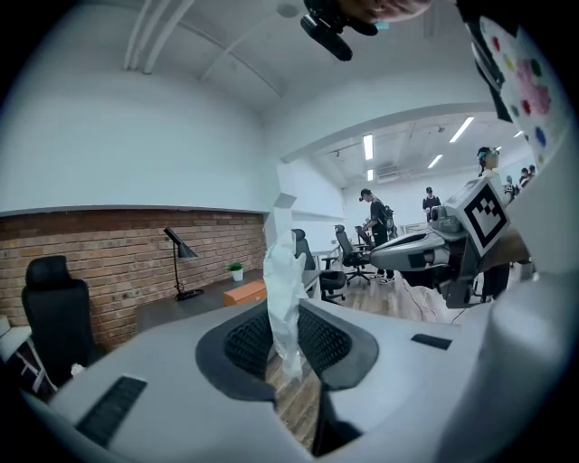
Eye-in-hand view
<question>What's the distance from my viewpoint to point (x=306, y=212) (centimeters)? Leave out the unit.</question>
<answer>267.6</answer>
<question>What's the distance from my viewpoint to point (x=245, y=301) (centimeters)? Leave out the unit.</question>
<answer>63.4</answer>
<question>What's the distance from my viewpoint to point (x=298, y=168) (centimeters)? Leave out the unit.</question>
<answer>273.7</answer>
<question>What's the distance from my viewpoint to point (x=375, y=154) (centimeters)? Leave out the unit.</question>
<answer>366.8</answer>
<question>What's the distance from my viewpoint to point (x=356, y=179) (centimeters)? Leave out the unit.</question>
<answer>538.8</answer>
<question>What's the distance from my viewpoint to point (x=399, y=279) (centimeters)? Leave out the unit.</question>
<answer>201.5</answer>
